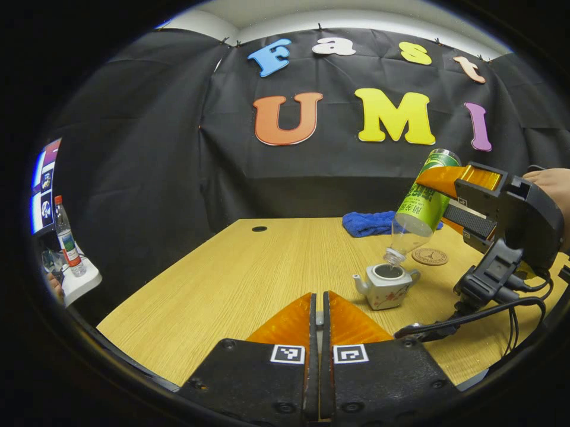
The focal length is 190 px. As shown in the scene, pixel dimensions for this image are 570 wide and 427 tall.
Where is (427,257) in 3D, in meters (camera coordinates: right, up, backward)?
(0.304, -0.110, -0.315)

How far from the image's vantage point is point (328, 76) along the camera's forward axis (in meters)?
0.620

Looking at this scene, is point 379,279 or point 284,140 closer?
point 379,279

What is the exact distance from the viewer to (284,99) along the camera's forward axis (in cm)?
69.1

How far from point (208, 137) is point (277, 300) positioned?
0.801 meters

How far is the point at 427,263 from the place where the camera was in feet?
0.964

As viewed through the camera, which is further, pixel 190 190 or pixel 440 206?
pixel 190 190

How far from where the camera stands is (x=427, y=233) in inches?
6.50

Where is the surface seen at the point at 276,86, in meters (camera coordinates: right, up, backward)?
(-0.072, 0.661, -0.690)

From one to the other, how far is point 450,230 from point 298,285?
0.529 metres

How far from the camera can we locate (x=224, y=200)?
831 millimetres

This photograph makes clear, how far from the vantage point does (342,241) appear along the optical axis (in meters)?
0.484

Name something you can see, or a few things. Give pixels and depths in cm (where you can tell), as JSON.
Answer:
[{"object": "wooden table", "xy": [235, 279], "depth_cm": 32.9}, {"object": "blue cloth", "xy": [368, 222], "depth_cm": 50.4}, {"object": "teapot", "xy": [386, 287], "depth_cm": 19.1}, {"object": "water bottle", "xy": [426, 196]}, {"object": "coaster", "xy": [430, 255], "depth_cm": 31.8}]

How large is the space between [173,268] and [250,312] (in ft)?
0.803

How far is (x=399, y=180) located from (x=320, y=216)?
354 millimetres

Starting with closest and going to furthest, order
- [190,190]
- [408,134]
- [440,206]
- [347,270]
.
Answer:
[440,206] < [347,270] < [408,134] < [190,190]

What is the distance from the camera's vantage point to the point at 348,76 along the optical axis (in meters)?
0.594

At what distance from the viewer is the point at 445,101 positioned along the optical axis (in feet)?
1.530
